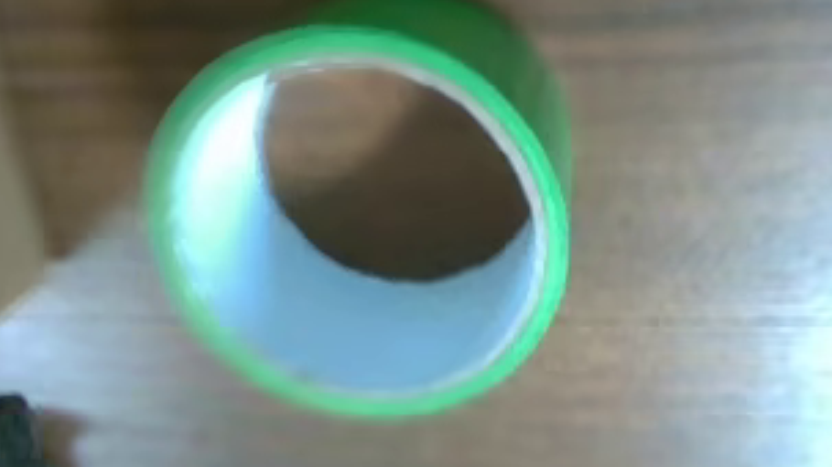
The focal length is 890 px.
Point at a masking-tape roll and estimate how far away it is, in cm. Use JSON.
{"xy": [363, 347], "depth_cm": 20.8}
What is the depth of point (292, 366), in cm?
19.5
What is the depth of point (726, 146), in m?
0.215
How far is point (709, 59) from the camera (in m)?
0.209
